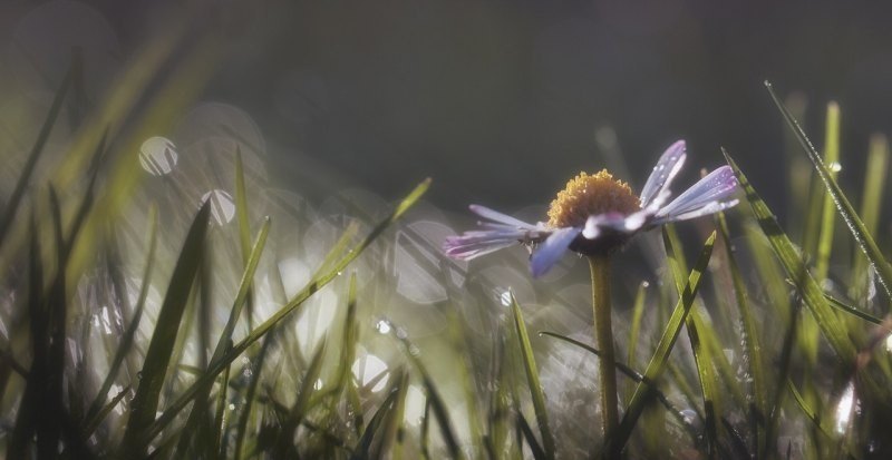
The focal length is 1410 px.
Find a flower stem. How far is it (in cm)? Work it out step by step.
Location: (604, 343)
Opposite edges: (598, 256), (609, 448)
Span in the image = √((609 − 598)² + (448 − 256)²) = 192 px
Physical span ≈ 1.4 cm
Distance from the camera = focal length × physical span ÷ span in the image = 1410 × 1.4 ÷ 192 = 10.3 cm
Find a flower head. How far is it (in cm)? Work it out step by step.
Location: (598, 214)
Opposite edges: (446, 252), (736, 178)
Span in the image = √((736 − 446)² + (252 − 178)²) = 299 px
Physical span ≈ 2.4 cm
Distance from the camera = focal length × physical span ÷ span in the image = 1410 × 2.4 ÷ 299 = 11.3 cm
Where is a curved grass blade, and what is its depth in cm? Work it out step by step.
Location: (279, 317)
Opposite edges: (136, 442), (428, 184)
Span in the image = √((428 − 136)² + (442 − 184)²) = 390 px
Physical span ≈ 2.6 cm
Distance from the camera = focal length × physical span ÷ span in the image = 1410 × 2.6 ÷ 390 = 9.4 cm
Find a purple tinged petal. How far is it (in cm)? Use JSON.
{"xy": [701, 197], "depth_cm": 10.5}
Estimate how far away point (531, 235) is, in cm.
11.2
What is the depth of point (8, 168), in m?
0.103
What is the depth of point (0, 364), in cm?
9.1
